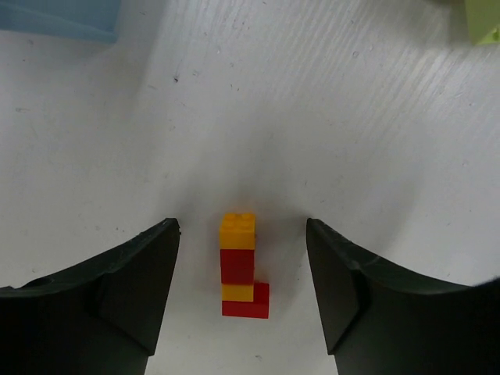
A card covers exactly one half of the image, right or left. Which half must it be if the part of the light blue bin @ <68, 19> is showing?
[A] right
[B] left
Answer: [A] right
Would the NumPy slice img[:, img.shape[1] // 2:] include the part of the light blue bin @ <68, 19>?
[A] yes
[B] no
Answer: [B] no
